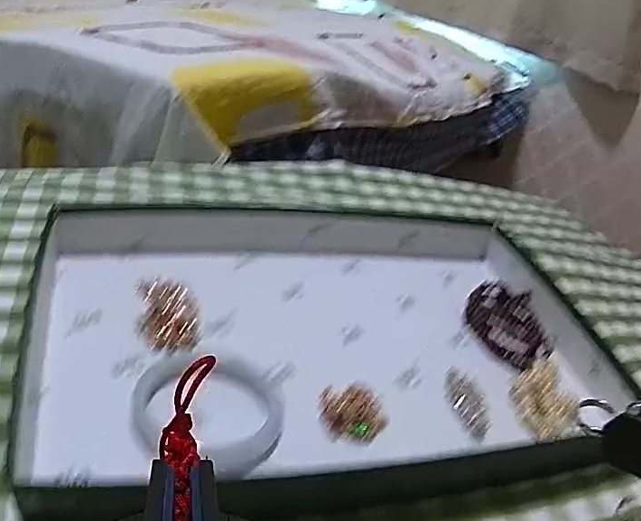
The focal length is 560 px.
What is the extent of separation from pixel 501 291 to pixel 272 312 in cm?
16.9

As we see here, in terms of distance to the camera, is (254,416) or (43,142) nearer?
(254,416)

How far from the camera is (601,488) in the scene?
26.5 centimetres

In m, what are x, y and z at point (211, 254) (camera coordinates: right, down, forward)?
(-0.073, -0.005, 0.369)

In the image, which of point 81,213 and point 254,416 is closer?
point 254,416

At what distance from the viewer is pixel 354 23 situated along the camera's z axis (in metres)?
1.42

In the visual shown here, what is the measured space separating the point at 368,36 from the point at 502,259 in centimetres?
97.0

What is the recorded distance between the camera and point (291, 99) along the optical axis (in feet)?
2.18

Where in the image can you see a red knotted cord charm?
(183, 432)

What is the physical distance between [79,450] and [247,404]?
83mm

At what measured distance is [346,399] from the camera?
263 mm

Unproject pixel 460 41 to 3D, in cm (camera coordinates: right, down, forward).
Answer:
(49.1, -72.2, 170.8)

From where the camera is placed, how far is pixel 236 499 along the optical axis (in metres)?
0.19

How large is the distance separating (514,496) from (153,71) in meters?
0.50

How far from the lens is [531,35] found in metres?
1.56

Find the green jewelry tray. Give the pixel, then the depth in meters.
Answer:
(301, 481), 0.192 meters

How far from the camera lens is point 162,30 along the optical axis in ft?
2.57

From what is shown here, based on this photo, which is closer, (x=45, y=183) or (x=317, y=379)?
(x=317, y=379)

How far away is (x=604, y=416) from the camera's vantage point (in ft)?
1.03
